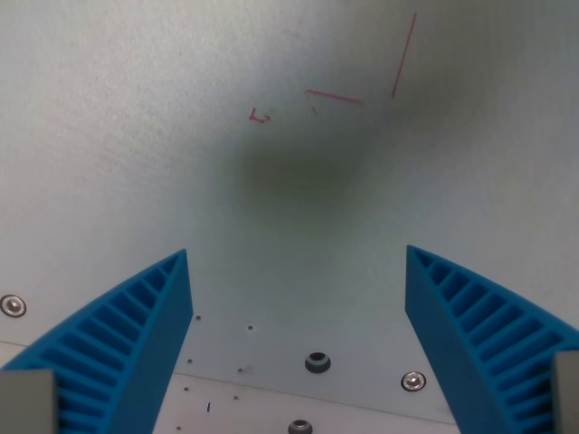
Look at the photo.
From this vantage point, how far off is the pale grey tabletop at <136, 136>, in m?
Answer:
It's 0.255 m away.
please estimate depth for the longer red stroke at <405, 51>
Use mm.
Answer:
I'd say 240 mm.
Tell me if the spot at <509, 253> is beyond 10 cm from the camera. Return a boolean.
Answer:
true
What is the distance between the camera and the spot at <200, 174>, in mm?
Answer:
Its depth is about 263 mm.
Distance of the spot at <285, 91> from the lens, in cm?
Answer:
The depth is 24.7 cm.
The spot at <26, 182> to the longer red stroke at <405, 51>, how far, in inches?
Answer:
approx 7.4 in
